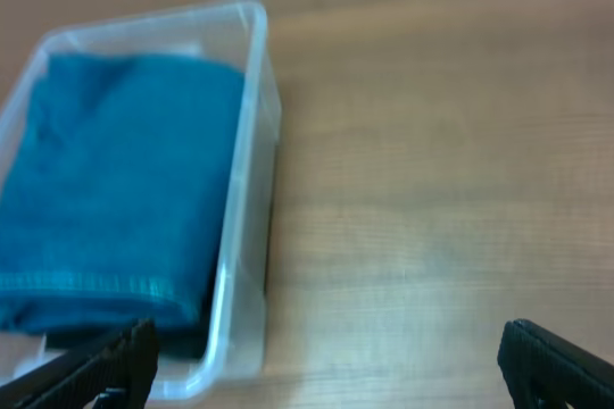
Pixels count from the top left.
- the blue denim cloth at (x=93, y=255) left-right offset: left: 173 mm
- tool tip to the blue denim cloth at (x=93, y=255) along axis: 155 mm
